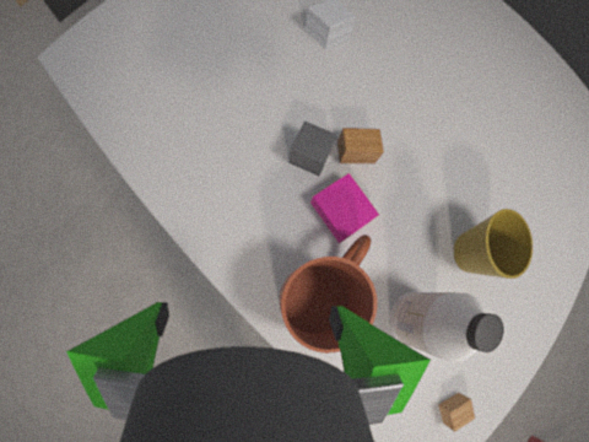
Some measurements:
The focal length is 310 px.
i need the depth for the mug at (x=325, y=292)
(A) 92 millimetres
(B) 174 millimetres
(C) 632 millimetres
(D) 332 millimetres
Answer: D
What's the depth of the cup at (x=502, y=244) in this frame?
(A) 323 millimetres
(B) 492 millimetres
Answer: A
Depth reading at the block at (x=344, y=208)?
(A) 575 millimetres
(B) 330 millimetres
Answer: B
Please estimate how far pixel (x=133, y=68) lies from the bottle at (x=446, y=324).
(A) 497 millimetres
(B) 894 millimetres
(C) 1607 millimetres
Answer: A
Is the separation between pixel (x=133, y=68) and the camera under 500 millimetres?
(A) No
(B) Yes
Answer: B
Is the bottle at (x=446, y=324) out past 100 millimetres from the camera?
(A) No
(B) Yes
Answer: B
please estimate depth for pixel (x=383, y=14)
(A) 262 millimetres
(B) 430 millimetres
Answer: B
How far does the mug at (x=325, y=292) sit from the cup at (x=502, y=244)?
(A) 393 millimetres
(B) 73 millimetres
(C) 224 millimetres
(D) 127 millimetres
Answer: C
